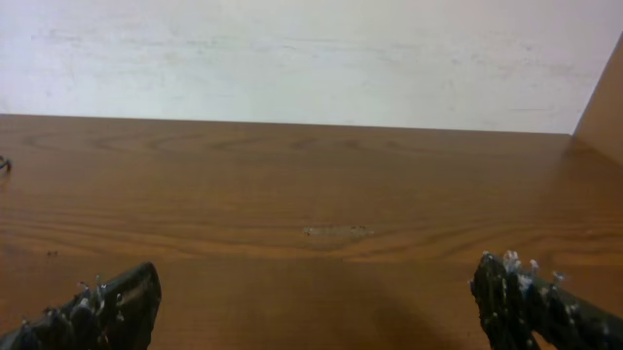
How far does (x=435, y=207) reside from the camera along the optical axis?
0.399m

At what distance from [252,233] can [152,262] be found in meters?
0.101

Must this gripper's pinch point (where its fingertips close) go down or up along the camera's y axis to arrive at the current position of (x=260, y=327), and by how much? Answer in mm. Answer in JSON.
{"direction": "down", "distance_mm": 90}

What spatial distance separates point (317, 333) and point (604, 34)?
26.28 inches

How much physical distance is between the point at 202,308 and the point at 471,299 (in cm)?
23.6

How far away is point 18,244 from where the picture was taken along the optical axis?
31.6 cm

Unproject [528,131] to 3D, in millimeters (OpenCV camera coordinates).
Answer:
(429, -82, 613)

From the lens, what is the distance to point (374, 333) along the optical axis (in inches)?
10.00

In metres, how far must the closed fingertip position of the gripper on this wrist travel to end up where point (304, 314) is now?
0.191

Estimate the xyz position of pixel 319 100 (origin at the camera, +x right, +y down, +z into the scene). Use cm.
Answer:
(2.0, -13.3, 57.6)

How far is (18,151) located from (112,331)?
0.558 meters

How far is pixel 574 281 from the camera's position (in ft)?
1.002

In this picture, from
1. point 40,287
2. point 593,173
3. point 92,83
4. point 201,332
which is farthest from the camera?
point 92,83

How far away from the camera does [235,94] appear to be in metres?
0.567

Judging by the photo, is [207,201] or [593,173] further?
[593,173]

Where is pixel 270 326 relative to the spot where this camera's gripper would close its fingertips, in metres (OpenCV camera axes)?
(-0.031, 0.089, 0.161)

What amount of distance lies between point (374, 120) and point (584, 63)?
0.375 m

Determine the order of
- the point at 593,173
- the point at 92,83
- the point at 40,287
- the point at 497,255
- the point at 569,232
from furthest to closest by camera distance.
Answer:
1. the point at 92,83
2. the point at 593,173
3. the point at 569,232
4. the point at 497,255
5. the point at 40,287

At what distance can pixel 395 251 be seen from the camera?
332 mm

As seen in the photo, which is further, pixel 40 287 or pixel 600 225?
pixel 600 225

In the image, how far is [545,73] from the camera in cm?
55.7

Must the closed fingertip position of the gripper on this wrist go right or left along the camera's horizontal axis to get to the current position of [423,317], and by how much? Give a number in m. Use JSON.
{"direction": "right", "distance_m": 0.099}

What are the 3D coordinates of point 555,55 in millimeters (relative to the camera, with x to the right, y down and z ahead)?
(428, -205, 542)

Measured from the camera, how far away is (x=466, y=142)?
0.563 metres

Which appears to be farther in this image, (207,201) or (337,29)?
(337,29)

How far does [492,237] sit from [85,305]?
1.268 ft

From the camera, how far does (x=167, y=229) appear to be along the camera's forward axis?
344mm
